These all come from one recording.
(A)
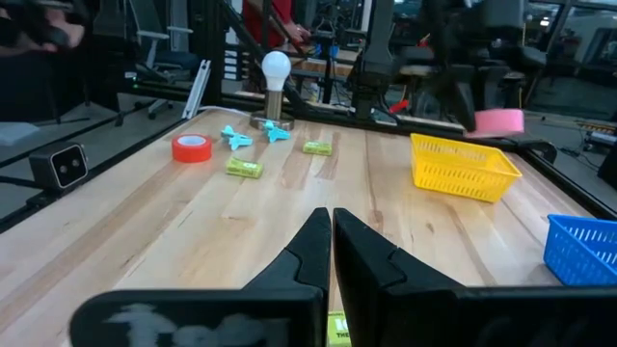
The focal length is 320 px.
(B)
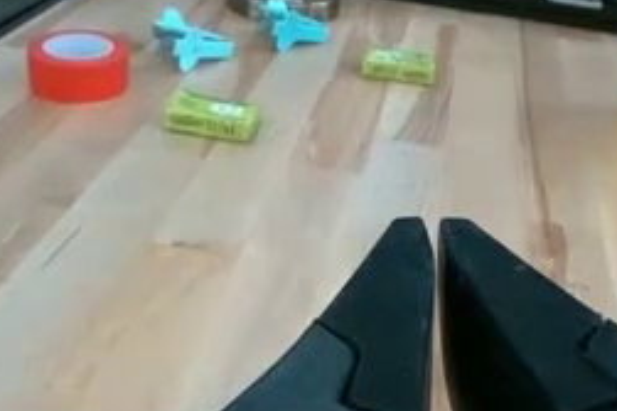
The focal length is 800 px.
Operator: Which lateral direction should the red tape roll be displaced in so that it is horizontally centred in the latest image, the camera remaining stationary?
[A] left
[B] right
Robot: [B] right
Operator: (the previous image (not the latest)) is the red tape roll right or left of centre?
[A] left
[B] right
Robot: [A] left
